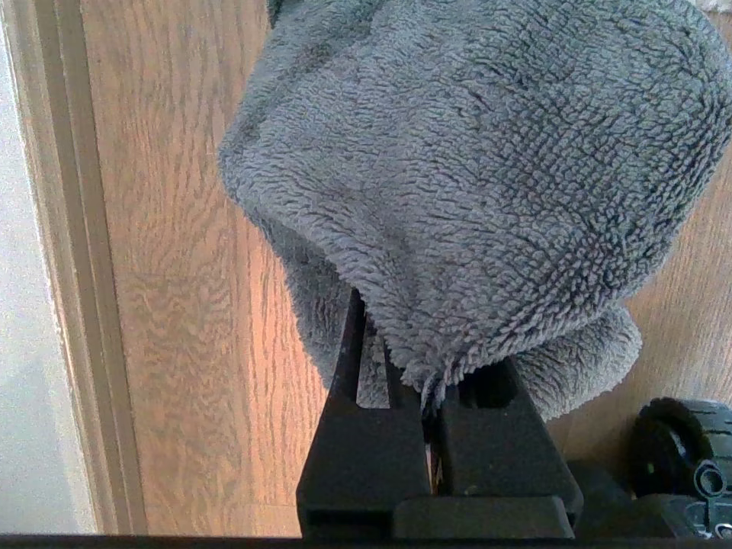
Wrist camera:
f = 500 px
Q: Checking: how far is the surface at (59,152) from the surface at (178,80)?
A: 118 millimeters
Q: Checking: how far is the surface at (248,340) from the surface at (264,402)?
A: 86 millimeters
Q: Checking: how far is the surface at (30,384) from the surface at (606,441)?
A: 618 millimeters
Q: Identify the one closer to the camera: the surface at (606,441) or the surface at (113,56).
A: The surface at (113,56)
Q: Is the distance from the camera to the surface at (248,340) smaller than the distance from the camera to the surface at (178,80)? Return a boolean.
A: False
